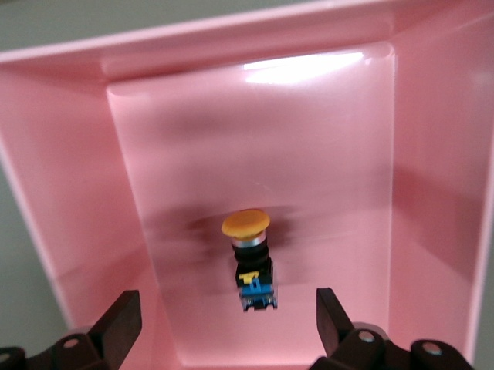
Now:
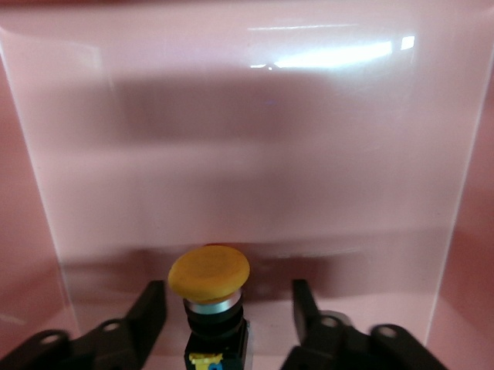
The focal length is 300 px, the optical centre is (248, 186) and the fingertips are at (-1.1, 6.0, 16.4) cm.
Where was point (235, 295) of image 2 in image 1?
[262, 234]
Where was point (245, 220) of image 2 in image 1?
[264, 191]
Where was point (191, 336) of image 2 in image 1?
[238, 265]
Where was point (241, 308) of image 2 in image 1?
[267, 247]
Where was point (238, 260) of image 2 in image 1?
[263, 214]
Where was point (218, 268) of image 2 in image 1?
[251, 219]
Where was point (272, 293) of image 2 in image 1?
[284, 240]
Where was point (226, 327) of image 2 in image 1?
[259, 256]
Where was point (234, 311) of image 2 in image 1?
[263, 245]
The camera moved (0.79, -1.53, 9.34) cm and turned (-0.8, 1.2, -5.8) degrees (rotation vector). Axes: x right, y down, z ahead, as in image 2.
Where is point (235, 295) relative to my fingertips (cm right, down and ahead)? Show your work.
Match in image 1: (262, 234)
Lens distortion: small
Corrected for the turn = (262, 234) rotated by (0.8, -1.2, 5.8) degrees = (251, 231)
Parallax in y = 231 - 295 = -64 px
Pixels from centre = 231 - 186 = 45 px
Depth = (focal length * move down - pixels from centre * move ahead) / parallax = (300 * (-1.53) - 45 * 9.34) / (-64) = (-459 - 420.3) / (-64) = -879.3 / (-64) = 13.7 cm
Right of the camera = (x - centre x) * depth / focal length = (235 - 248) * 13.7 / 300 = -0.6 cm
Down from the camera = (y - centre y) * depth / focal length = (295 - 186) * 13.7 / 300 = 5.0 cm
From the fingertips = (right, down, depth) - fingertips = (-0.6, 5.0, 13.7) - (-1.1, 6.0, 16.4) = (0.5, -1.0, -2.7) cm
Between the fingers? maybe
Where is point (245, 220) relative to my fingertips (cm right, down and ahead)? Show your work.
Match in image 1: (264, 191)
Lens distortion: small
Corrected for the turn = (264, 191) rotated by (0.8, -1.2, 5.8) degrees = (257, 188)
Parallax in y = 188 - 220 = -32 px
Pixels from centre = 188 - 186 = 2 px
Depth = (focal length * move down - pixels from centre * move ahead) / parallax = (300 * (-1.53) - 2 * 9.34) / (-32) = (-459 - 18.68) / (-32) = -477.68 / (-32) = 14.9 cm
Right of the camera = (x - centre x) * depth / focal length = (245 - 248) * 14.9 / 300 = -0.1 cm
Down from the camera = (y - centre y) * depth / focal length = (220 - 186) * 14.9 / 300 = 1.7 cm
From the fingertips = (right, down, depth) - fingertips = (-0.1, 1.7, 14.9) - (-1.1, 6.0, 16.4) = (1.0, -4.3, -1.5) cm
Between the fingers? no
